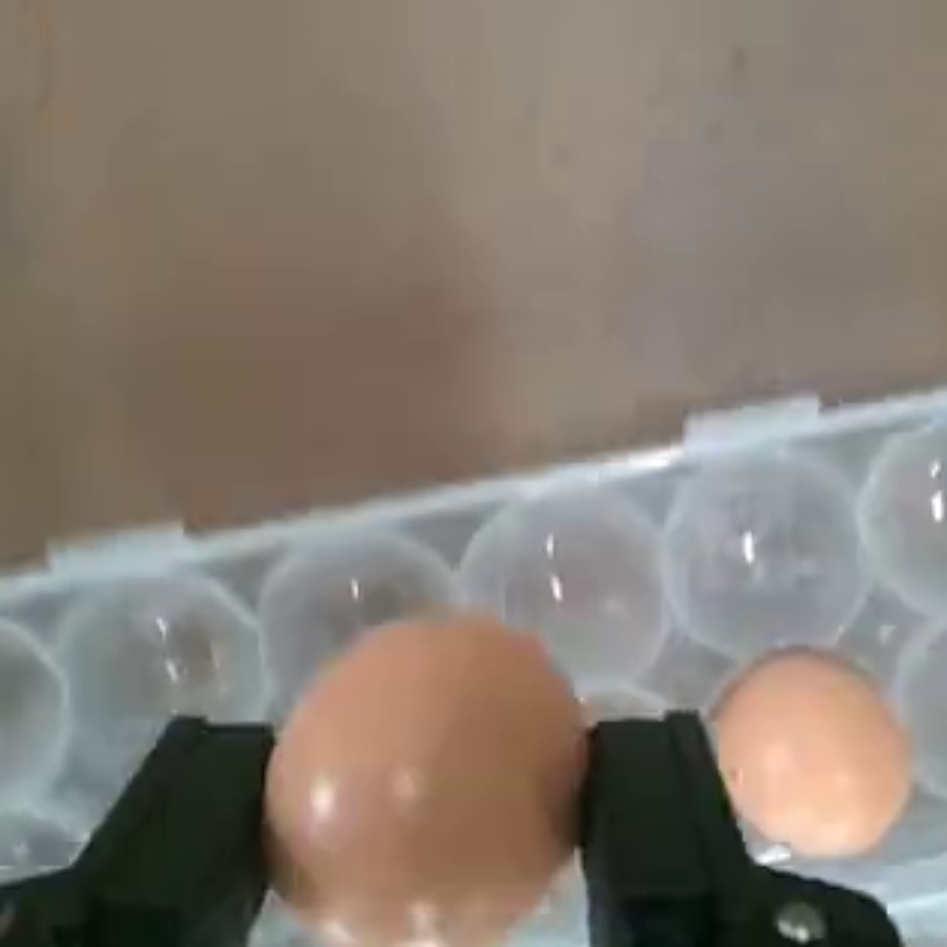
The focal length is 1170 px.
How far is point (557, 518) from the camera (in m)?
0.268
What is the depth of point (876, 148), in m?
0.286
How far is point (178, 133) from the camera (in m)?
0.281
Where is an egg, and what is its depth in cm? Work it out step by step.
Pixel: (425, 768)
Edge pixels: (266, 793), (578, 793)
Size in pixels = 578 - 266 = 312 px
Real size ≈ 3.3 cm
Distance = focal length × real size / size in pixels = 1170 × 3.3 / 312 = 12.4 cm
